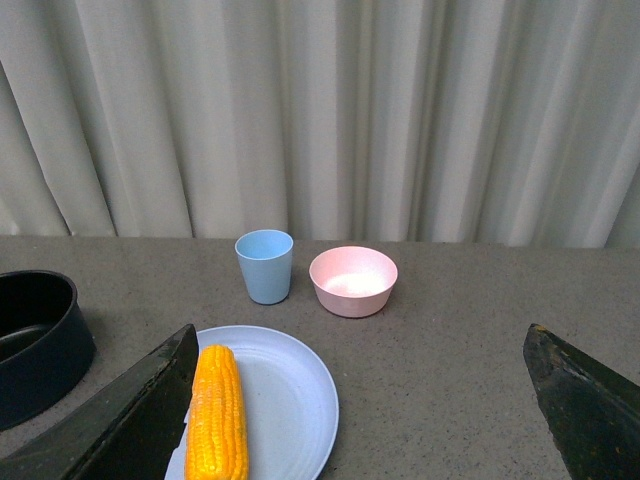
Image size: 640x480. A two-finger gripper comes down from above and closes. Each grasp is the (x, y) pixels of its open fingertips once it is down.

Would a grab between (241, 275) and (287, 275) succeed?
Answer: No

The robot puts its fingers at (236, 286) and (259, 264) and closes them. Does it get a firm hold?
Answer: Yes

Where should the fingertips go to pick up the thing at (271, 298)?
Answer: [[234, 275], [298, 270]]

